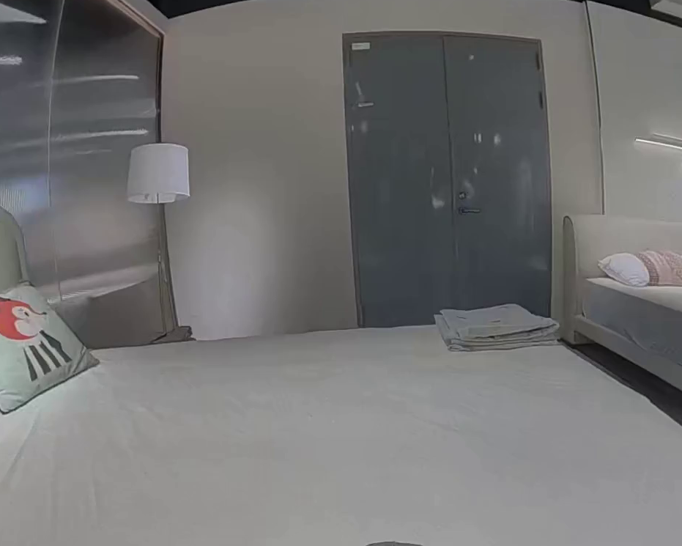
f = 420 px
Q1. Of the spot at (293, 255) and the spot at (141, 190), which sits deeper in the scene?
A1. the spot at (293, 255)

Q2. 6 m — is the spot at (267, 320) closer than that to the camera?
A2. yep

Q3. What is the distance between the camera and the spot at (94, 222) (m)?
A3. approx. 2.17 m

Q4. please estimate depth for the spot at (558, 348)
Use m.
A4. approx. 0.95 m

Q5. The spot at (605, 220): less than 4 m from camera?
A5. yep

